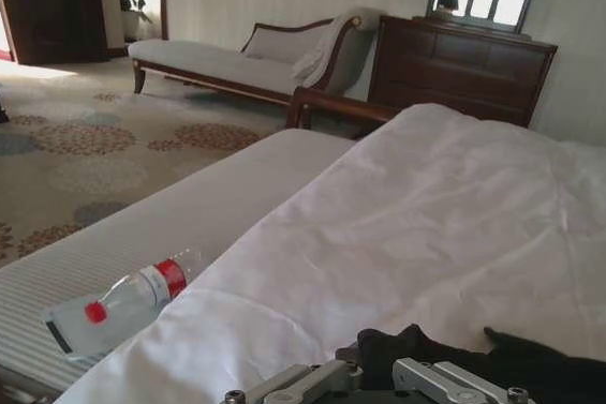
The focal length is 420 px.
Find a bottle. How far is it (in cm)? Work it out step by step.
Location: (146, 289)
Endpoints: (87, 317), (206, 264)
Span in the image = sqrt((206 - 87)**2 + (317 - 264)**2) = 130 px
Actual span ~ 20.0 cm
Depth = focal length * actual span / span in the image = 420 * 20.0 / 130 = 64.6 cm
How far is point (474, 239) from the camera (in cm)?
70.1
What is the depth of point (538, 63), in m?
2.685
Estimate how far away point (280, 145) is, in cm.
152.8
